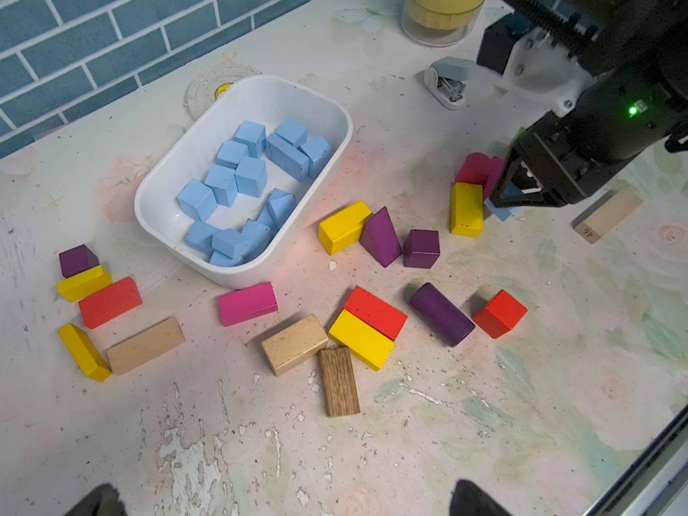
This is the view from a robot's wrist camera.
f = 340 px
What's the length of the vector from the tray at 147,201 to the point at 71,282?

About 11.5cm apart.

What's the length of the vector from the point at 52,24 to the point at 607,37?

About 54.3cm apart.

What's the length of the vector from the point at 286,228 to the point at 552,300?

About 29.1cm apart.

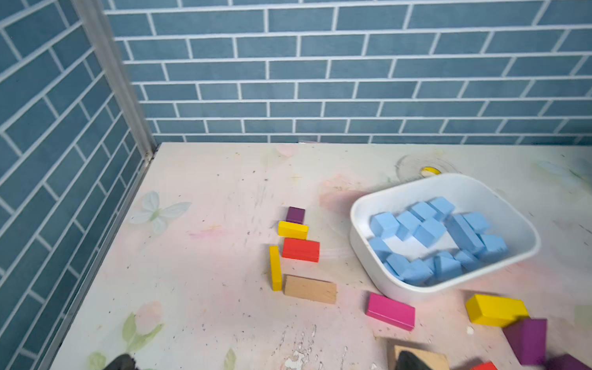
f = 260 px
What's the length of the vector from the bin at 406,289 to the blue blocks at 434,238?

About 13.1cm apart.

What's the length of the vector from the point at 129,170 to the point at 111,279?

About 30.8cm apart.

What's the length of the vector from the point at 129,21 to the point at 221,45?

About 17.8cm apart.

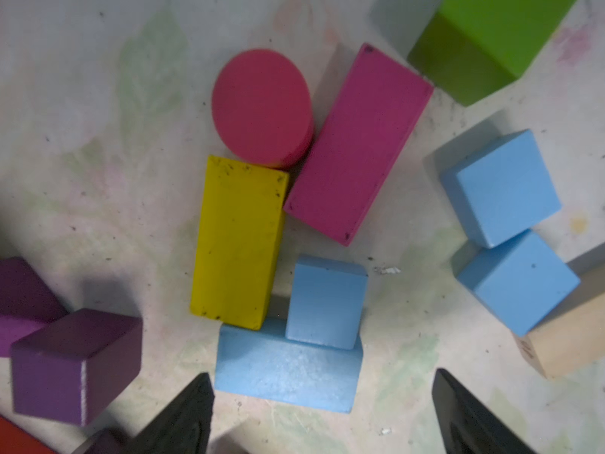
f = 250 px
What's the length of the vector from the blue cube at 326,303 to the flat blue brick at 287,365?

About 3.0cm apart.

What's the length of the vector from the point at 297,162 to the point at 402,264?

About 6.0cm apart.

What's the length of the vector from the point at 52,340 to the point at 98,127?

About 8.1cm apart.

